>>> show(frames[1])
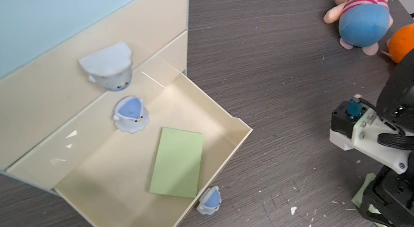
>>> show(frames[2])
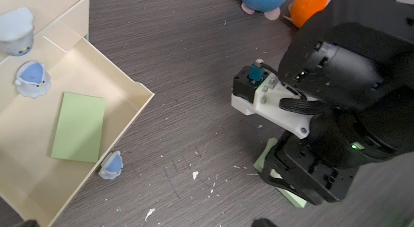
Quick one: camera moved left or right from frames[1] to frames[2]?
right
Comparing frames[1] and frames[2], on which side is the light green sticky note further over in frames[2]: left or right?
left
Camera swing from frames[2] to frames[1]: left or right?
left
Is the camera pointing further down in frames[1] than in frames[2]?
no
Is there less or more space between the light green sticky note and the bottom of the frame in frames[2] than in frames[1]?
more
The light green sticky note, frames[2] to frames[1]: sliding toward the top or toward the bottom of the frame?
toward the bottom
